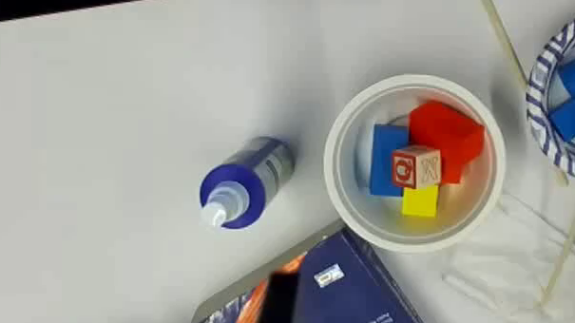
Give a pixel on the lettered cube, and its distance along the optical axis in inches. (x=416, y=167), 23 in
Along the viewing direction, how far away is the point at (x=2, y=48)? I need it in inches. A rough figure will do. ~27 in
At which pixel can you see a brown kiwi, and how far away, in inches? I don't see any brown kiwi in this image.
